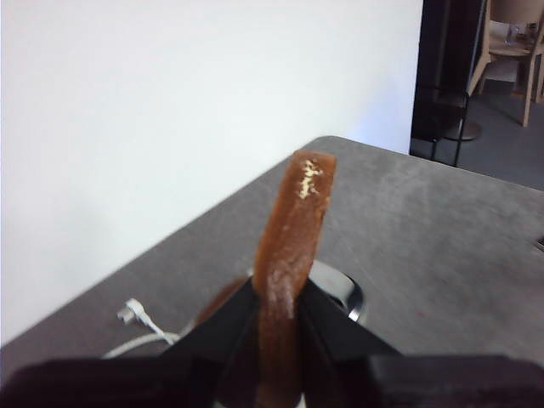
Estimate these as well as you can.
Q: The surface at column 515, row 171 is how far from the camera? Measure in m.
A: The surface at column 515, row 171 lies at roughly 2.295 metres from the camera.
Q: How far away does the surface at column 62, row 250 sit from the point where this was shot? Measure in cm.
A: In camera coordinates, the surface at column 62, row 250 has a depth of 69.8 centimetres.
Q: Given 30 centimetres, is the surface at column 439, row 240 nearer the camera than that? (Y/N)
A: N.
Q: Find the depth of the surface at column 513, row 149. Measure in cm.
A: The distance from the camera to the surface at column 513, row 149 is 248.6 centimetres.
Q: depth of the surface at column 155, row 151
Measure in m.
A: From the viewpoint of this photo, the surface at column 155, row 151 is 0.775 metres away.
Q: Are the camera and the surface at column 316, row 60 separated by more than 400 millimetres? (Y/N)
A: Y.
